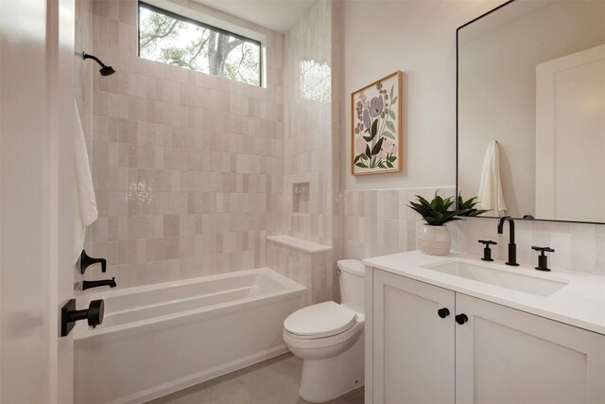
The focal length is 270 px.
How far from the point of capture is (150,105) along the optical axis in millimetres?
2395

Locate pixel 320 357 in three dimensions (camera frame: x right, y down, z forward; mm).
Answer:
(109, 914, 1584)

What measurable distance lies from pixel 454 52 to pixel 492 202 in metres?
0.90

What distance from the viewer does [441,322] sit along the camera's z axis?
1.04 metres

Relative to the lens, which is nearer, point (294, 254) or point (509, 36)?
point (509, 36)

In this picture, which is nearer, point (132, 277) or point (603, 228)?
point (603, 228)

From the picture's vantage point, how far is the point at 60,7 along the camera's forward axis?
0.57 meters

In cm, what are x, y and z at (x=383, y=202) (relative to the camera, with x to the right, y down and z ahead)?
(59, 0, 197)

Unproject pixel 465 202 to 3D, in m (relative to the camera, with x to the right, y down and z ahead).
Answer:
(0.89, 0.01, 1.47)

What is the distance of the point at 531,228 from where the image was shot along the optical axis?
4.13 feet

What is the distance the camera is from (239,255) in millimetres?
2812

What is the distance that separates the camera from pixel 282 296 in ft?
7.18

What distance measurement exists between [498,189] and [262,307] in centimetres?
174

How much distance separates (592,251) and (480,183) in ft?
1.67

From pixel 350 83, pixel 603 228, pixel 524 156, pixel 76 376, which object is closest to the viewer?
pixel 603 228

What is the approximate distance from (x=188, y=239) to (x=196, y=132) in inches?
40.4

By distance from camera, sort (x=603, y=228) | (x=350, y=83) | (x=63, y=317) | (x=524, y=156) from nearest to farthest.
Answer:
1. (x=63, y=317)
2. (x=603, y=228)
3. (x=524, y=156)
4. (x=350, y=83)

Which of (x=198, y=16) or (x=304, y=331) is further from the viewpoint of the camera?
(x=198, y=16)

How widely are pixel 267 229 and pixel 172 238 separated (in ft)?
3.11

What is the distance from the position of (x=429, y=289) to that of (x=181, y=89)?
8.52 ft

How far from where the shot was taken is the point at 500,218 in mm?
1337

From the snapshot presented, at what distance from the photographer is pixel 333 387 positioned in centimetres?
167

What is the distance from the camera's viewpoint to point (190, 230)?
8.43 ft
